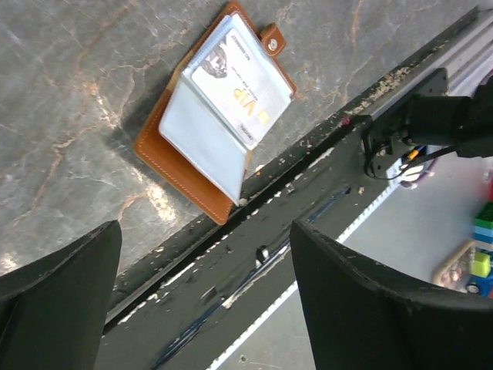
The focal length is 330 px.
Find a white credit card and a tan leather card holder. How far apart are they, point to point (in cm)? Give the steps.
White credit card: at (232, 79), depth ≈ 27.3 cm
Tan leather card holder: at (155, 150), depth ≈ 23.1 cm
Difference in the image plane ≈ 8.4 cm
Depth difference = 27.3 - 23.1 = 4.2 cm
Distance = sqrt(difference in the image plane^2 + depth difference^2) = sqrt(8.4^2 + 4.2^2) = 9.4 cm
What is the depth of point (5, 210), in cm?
21.5
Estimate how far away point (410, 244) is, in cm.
53.6
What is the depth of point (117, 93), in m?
0.24
